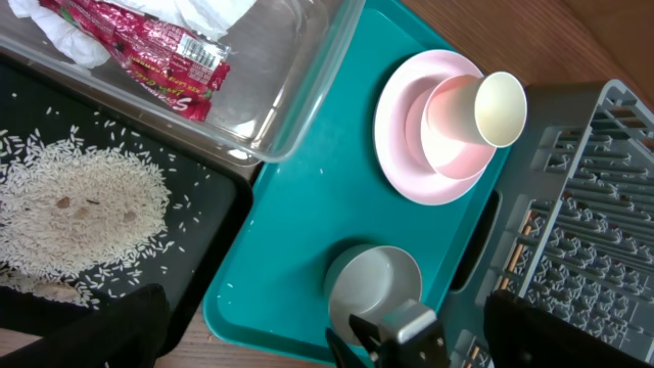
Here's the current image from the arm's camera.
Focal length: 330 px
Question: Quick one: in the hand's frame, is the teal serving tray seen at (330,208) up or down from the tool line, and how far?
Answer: down: 5 in

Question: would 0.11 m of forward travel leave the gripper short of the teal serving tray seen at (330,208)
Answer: yes

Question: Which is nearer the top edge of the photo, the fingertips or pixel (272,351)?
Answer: the fingertips

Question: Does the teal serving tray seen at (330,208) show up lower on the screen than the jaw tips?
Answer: no

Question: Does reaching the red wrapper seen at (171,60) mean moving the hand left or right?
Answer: left

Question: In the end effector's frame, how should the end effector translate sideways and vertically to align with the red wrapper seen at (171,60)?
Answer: left: 5 in / up: 2 in

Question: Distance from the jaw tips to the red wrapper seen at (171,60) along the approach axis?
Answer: ~8 in

